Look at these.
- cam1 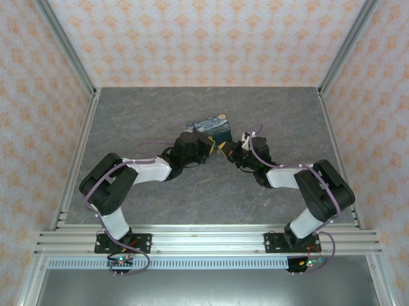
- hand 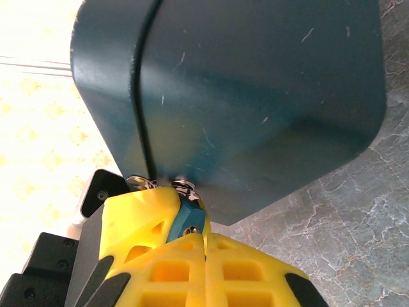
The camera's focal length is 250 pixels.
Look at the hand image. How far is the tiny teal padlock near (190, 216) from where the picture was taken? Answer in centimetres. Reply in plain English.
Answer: 10.7 cm.
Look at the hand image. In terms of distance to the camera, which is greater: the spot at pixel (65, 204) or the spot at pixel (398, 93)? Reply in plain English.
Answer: That would be the spot at pixel (65, 204).
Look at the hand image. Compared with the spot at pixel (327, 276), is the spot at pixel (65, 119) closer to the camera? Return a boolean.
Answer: false
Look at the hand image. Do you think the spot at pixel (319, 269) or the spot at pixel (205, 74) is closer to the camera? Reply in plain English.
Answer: The spot at pixel (205, 74).
